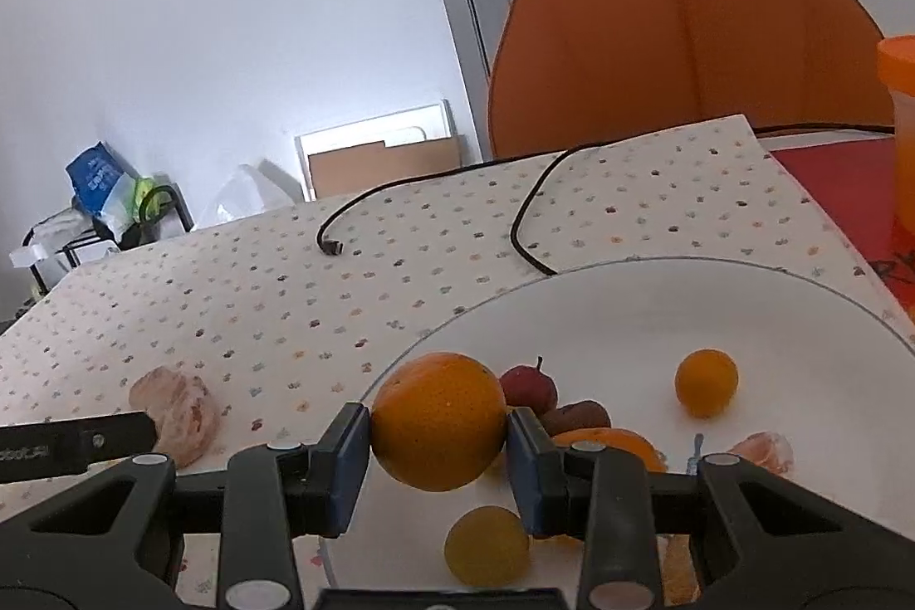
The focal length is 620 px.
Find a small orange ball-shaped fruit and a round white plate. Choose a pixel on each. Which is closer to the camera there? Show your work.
Small orange ball-shaped fruit: at (439, 412), depth ≈ 12.8 cm
Round white plate: at (831, 379), depth ≈ 19.1 cm
Depths: 12.8 < 19.1
Closer to the camera: small orange ball-shaped fruit
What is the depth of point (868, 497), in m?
0.148
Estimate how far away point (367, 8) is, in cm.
157.4
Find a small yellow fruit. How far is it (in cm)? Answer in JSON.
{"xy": [486, 551], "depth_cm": 17.0}
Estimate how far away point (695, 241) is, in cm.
33.7
